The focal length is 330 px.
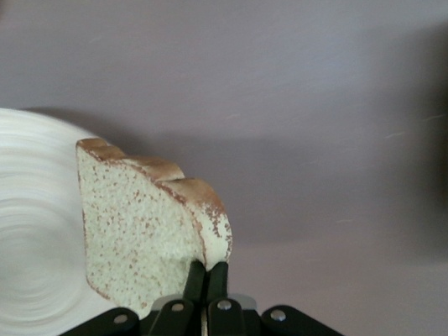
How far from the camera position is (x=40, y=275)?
1.059ft

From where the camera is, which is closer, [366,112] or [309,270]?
[366,112]

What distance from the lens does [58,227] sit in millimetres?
314

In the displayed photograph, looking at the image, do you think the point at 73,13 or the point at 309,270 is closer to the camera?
the point at 73,13

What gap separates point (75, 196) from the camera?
1.001ft

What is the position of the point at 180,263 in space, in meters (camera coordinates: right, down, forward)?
(-0.021, 0.046, 0.160)

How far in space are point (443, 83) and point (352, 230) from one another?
0.189 meters

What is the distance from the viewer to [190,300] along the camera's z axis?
125 mm

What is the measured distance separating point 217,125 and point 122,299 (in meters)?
0.187

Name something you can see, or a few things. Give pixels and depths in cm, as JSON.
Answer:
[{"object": "slice", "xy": [140, 227], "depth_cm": 17.5}]

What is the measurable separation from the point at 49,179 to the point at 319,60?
286 millimetres

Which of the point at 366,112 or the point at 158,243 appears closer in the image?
the point at 158,243

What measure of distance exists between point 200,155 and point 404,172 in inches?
9.03

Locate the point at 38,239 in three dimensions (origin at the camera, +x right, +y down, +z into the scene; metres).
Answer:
(-0.179, 0.069, 0.316)

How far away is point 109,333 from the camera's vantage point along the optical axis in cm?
10.3

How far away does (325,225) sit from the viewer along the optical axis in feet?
1.186

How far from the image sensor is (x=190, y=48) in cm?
31.1

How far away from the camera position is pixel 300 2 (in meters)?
0.314
